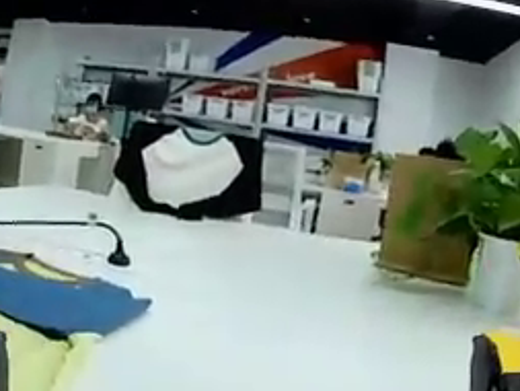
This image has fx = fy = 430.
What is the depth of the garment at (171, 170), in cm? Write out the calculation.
Actual size ≈ 46.0 cm
Endpoints: (118, 163), (260, 184)
Size in the image = √((260 - 118)² + (184 - 163)²) = 144 px
Depth = focal length · actual size / size in the image = 430 · 46.0 / 144 = 137.4 cm
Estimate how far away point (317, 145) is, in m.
5.205
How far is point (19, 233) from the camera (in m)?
0.716
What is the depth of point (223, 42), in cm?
557.2
